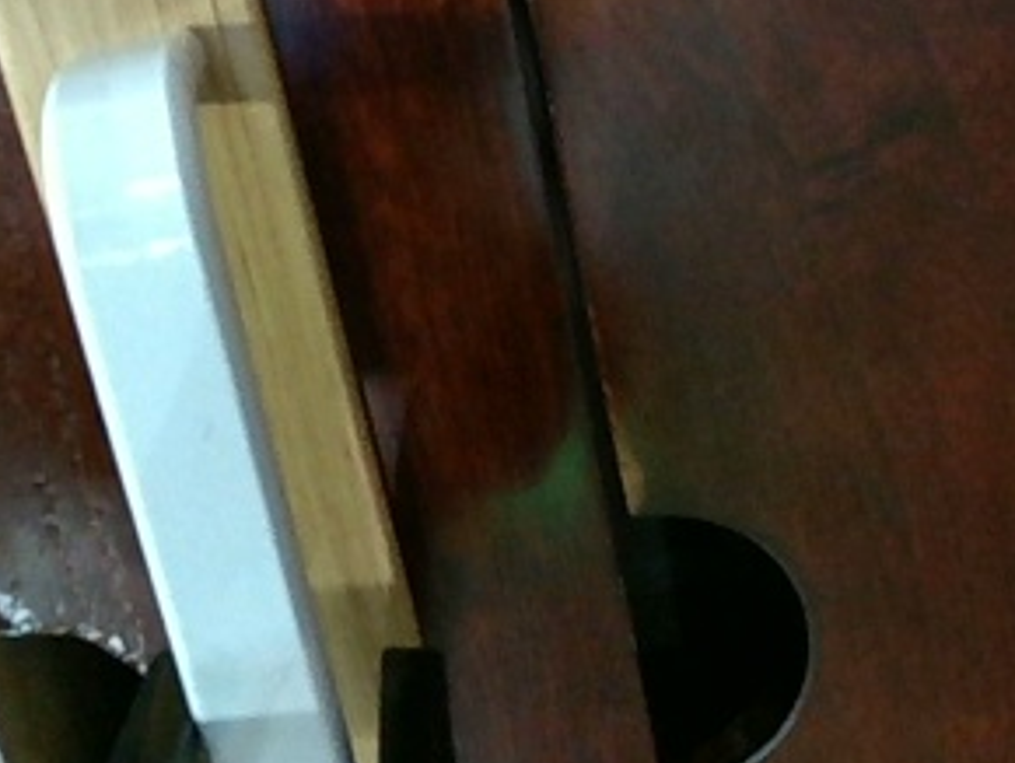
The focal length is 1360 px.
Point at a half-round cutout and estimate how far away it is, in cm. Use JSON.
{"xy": [726, 642], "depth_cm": 17.3}
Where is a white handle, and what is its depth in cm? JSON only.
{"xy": [173, 414], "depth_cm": 12.9}
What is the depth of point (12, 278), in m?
0.16
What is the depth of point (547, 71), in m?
0.15
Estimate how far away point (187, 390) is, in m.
0.13
